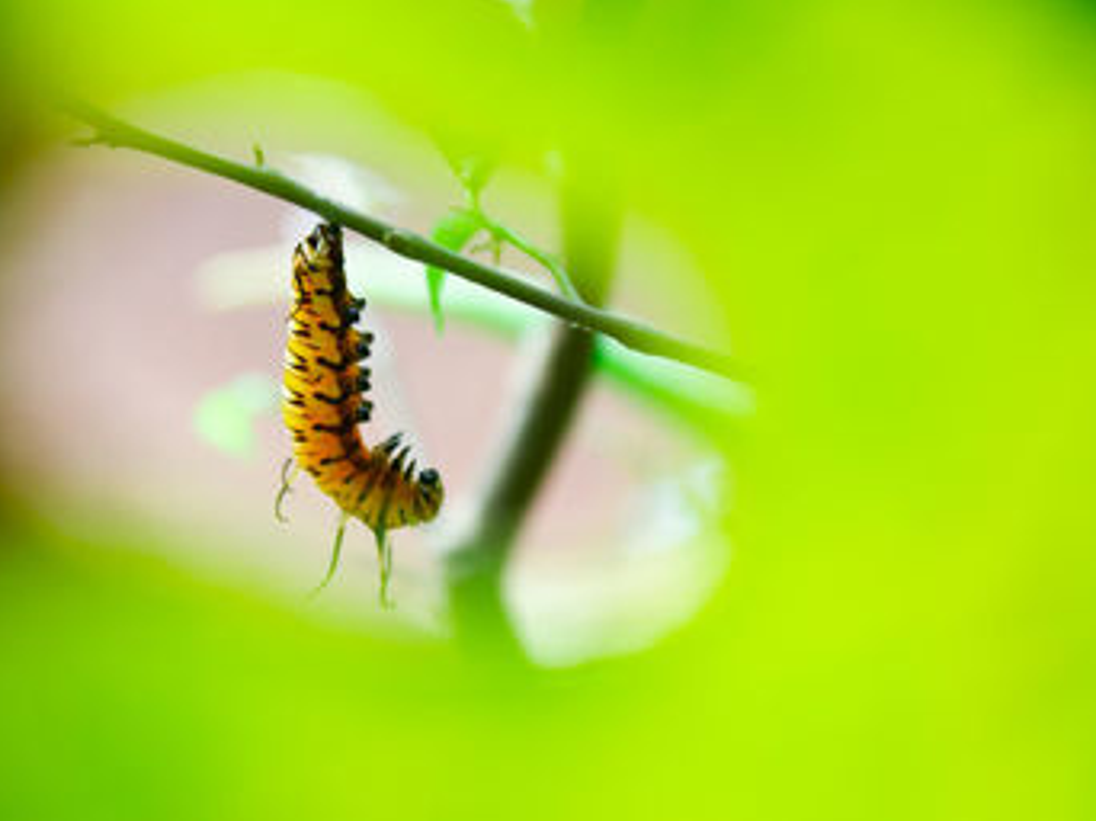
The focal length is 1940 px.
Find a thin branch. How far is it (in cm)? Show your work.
Pixel: (411, 245)
Opposite edges: (72, 110), (745, 373)
Apparent size = sqrt((745 - 72)^2 + (373 - 110)^2) = 723 px
Physical size: about 7.0 cm
Depth = focal length * physical size / apparent size = 1940 * 7.0 / 723 = 18.8 cm
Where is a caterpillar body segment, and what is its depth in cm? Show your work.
Pixel: (344, 402)
Opposite edges: (299, 245), (386, 598)
Apparent size = sqrt((386 - 299)^2 + (598 - 245)^2) = 364 px
Physical size: about 4.5 cm
Depth = focal length * physical size / apparent size = 1940 * 4.5 / 364 = 24.0 cm
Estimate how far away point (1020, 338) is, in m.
0.155
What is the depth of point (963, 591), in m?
0.156
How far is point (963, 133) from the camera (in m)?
0.156
